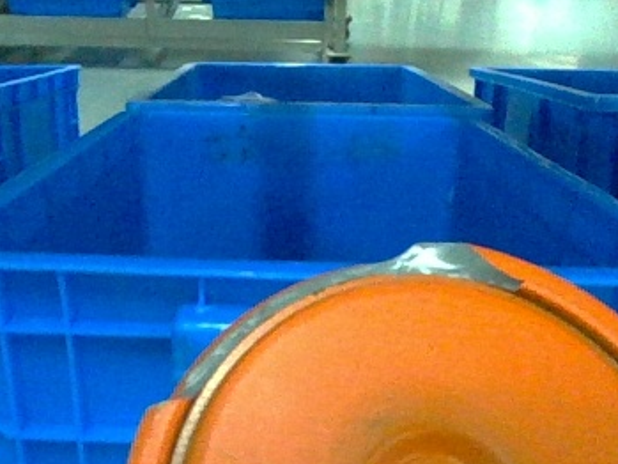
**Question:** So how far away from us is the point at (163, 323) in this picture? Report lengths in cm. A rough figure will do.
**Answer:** Roughly 27 centimetres from the viewpoint.

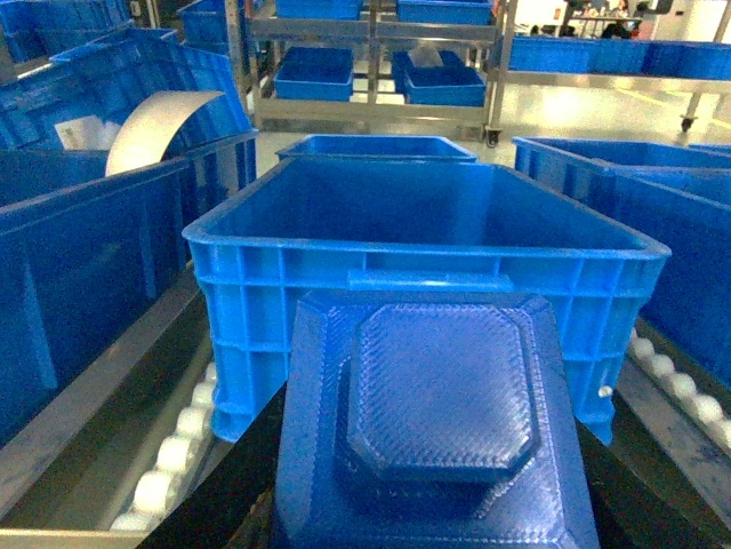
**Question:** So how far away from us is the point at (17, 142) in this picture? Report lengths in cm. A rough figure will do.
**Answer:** Roughly 70 centimetres from the viewpoint.

